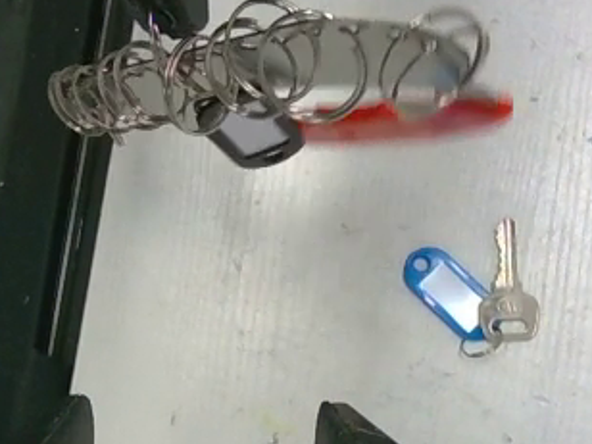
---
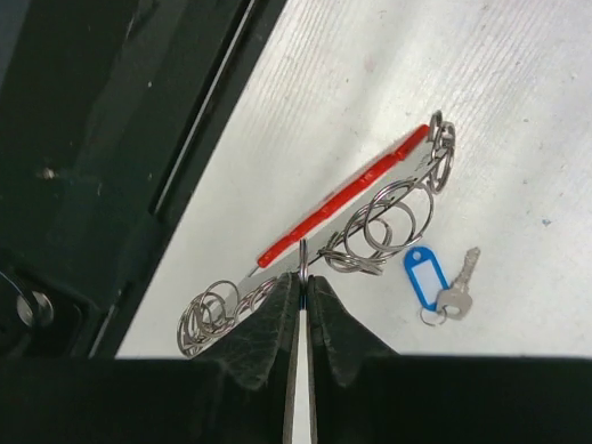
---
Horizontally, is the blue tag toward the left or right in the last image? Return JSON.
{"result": "right"}
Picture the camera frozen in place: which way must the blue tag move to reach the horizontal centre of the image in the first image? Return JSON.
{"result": "left"}
